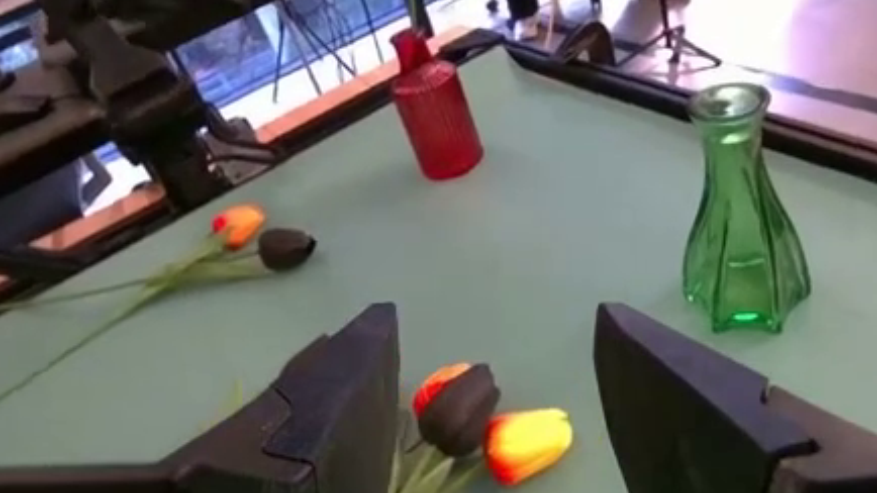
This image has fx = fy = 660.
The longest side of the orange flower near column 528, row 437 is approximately 4.1 centimetres.
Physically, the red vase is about 13.1 centimetres in length.
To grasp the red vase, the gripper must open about 5.8 centimetres.
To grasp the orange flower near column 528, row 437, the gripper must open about 2.9 centimetres.
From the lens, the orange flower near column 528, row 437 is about 31.3 centimetres away.
